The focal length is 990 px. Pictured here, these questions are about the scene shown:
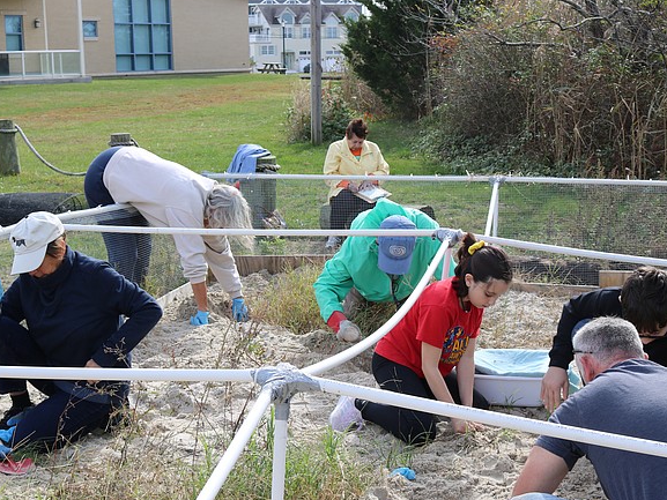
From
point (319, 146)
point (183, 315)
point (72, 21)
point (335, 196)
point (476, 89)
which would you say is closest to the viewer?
point (183, 315)

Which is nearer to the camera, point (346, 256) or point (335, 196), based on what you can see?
point (346, 256)

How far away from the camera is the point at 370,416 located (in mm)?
4671

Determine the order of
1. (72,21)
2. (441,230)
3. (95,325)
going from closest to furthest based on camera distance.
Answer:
(95,325), (441,230), (72,21)

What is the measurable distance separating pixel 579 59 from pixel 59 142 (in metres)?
9.08

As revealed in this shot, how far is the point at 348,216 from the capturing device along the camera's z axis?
8.37 metres

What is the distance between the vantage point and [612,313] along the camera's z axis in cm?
426

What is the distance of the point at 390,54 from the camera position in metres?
17.2

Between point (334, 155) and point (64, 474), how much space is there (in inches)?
198

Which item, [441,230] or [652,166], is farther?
[652,166]

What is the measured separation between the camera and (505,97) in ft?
40.3

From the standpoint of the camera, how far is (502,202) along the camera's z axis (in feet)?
26.4

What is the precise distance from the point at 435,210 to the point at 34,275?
4820 mm

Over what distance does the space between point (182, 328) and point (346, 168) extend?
9.40 ft

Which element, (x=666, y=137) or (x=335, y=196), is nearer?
(x=335, y=196)

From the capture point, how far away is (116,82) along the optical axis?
3138 cm

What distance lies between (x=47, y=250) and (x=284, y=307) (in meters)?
2.34

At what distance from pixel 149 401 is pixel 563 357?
206cm

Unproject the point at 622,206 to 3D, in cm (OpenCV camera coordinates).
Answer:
(224, -34, 762)

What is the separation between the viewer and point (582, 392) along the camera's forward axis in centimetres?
307

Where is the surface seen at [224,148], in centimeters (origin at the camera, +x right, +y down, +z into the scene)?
(-169, -158, 1546)

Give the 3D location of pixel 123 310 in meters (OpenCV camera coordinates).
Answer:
(-0.97, 0.28, 4.61)

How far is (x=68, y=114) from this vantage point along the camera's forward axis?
21.3 m
